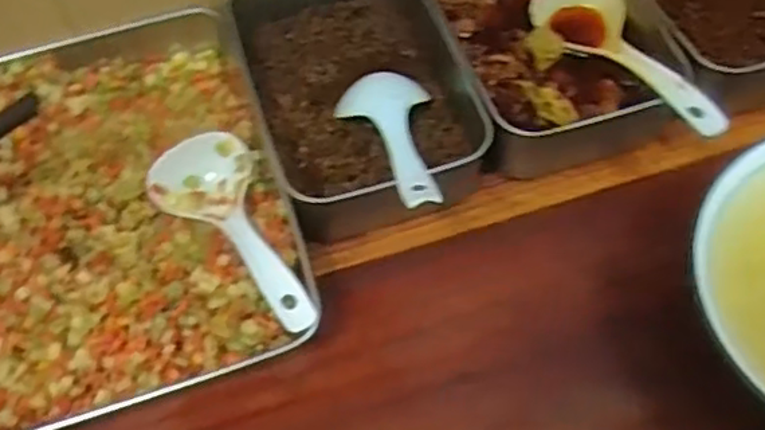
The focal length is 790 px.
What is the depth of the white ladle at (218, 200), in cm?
52.5
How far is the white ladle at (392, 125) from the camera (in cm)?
53.3
